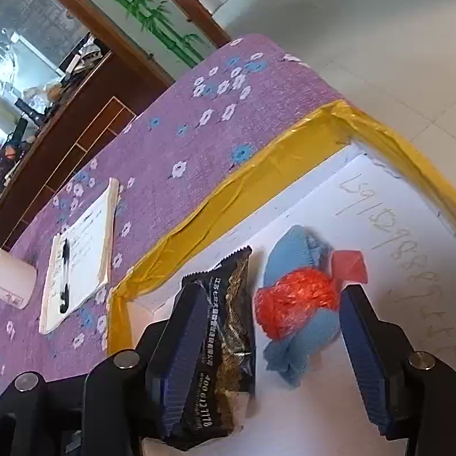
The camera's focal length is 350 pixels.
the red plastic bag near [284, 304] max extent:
4.1cm
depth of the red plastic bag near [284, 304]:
16.3cm
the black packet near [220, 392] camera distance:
16.7cm
